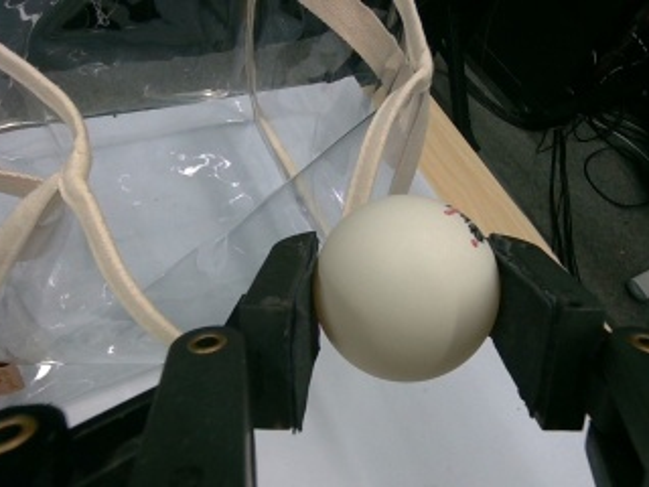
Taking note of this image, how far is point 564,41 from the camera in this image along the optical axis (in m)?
1.27

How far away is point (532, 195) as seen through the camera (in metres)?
1.30

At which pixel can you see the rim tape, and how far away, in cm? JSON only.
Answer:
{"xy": [374, 149], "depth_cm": 16.5}

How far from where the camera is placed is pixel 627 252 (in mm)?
1242

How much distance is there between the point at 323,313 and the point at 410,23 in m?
0.16

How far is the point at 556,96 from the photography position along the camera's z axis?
1.39 m

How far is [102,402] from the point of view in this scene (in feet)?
0.93

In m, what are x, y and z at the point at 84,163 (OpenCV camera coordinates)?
(-0.077, -0.026, 0.150)

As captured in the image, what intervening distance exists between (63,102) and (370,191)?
0.11 m

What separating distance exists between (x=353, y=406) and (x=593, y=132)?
5.337ft

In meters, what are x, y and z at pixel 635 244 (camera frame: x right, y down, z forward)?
(0.956, 0.003, 1.262)

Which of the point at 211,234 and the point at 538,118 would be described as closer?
the point at 211,234

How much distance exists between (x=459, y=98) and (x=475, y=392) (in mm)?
1242

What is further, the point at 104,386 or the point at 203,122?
the point at 203,122

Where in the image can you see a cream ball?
(406,287)

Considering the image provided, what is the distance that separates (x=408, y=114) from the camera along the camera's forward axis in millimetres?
188

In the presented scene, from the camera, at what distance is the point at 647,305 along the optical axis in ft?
3.78

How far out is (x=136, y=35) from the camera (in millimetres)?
343

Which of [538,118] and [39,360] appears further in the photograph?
[538,118]
